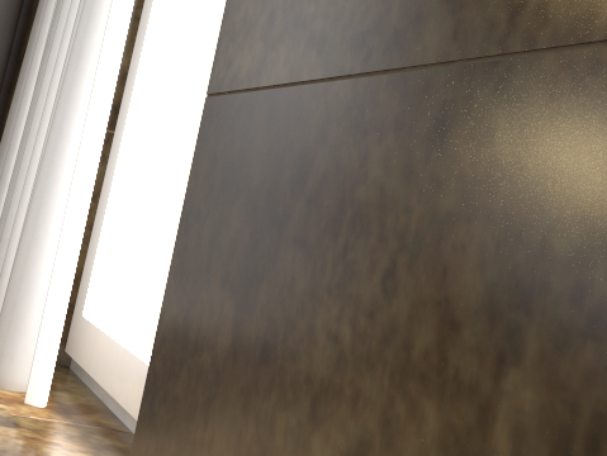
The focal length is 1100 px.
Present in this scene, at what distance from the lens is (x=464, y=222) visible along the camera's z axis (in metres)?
0.52

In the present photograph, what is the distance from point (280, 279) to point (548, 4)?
286mm

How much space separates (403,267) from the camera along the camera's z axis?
0.57 metres

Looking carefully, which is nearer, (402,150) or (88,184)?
(402,150)

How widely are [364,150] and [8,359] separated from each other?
73 cm

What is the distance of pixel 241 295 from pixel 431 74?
25 centimetres

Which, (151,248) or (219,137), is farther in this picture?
(151,248)

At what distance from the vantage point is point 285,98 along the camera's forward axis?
0.76 metres

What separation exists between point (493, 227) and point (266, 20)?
38cm

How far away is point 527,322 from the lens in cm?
47

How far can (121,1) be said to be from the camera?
1.23 meters

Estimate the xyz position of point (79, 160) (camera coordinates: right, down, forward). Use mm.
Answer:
(-249, -73, 1220)

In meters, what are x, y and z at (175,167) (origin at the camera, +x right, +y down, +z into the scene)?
(-0.20, -0.09, 1.75)

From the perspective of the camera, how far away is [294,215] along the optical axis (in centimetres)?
71

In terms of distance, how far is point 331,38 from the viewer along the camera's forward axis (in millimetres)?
704

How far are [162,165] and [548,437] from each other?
135 centimetres

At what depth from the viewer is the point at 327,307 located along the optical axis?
64 centimetres

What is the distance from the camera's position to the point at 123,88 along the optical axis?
5.61 feet

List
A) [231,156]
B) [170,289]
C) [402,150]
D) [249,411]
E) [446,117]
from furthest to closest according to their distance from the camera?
[170,289], [231,156], [249,411], [402,150], [446,117]

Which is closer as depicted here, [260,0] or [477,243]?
[477,243]

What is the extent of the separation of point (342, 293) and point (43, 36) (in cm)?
105

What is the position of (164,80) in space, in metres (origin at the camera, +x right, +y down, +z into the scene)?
(-0.22, -0.23, 1.69)

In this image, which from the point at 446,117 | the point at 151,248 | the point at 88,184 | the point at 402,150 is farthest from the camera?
the point at 151,248
